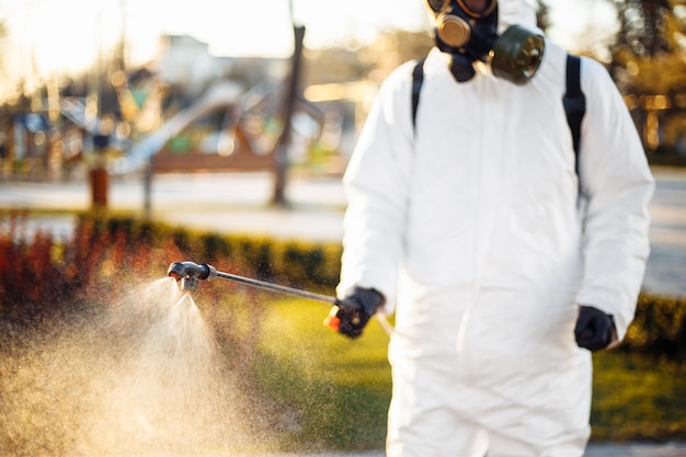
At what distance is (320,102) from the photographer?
45.6m

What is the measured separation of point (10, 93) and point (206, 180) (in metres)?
20.7

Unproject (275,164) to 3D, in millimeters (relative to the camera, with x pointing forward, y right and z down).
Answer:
(17578, -1304, -1230)

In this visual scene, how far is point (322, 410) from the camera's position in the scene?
8.86 feet

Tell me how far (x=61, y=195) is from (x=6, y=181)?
3.80ft

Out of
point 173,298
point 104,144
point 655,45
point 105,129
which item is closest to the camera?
point 173,298

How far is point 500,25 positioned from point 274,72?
58542 mm

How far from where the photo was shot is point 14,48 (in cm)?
657

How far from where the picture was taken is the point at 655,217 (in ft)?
50.5

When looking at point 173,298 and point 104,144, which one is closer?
point 173,298

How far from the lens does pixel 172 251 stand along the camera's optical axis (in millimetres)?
4711

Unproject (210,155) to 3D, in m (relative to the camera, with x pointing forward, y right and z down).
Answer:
(18.20, -2.65, -1.47)

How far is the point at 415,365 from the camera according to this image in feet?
7.85

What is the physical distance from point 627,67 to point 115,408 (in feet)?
19.3

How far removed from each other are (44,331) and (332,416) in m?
0.90

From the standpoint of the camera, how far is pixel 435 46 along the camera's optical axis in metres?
2.43

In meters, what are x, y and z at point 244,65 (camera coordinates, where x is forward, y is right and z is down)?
(60.22, -6.50, -10.82)

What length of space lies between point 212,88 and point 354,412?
4945 cm

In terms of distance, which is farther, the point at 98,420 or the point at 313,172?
the point at 313,172

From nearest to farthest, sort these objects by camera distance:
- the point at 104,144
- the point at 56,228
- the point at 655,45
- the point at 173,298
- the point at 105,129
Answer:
the point at 173,298
the point at 655,45
the point at 56,228
the point at 104,144
the point at 105,129

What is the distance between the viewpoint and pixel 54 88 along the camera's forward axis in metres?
8.05

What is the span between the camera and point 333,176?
93.6 ft

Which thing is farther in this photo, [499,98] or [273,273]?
[273,273]
